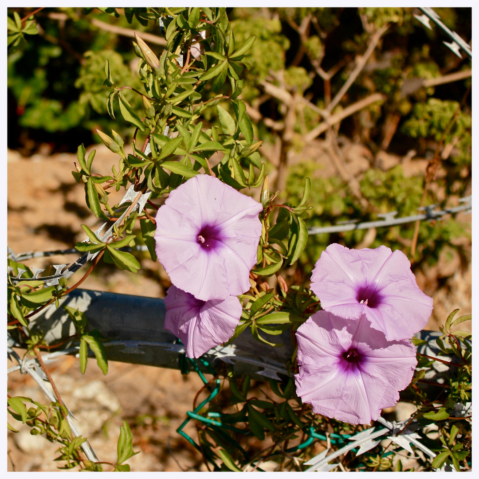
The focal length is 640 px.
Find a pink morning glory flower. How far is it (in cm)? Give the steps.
Location: (208, 238)
Edges: (201, 174), (216, 298)
Apparent size = √((216 - 201)² + (298 - 174)²) = 125 px
Actual size ≈ 7.6 cm
Distance = focal length · actual size / apparent size = 640 · 7.6 / 125 = 38.9 cm
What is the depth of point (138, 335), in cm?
47.1
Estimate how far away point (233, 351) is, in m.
0.457
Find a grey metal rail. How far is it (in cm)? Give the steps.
Location: (162, 346)
Edges: (12, 332), (451, 372)
Apparent size = √((451 - 12)² + (372 - 332)²) = 441 px
Actual size ≈ 32.4 cm
Distance = focal length · actual size / apparent size = 640 · 32.4 / 441 = 47.0 cm
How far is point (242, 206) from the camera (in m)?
0.393
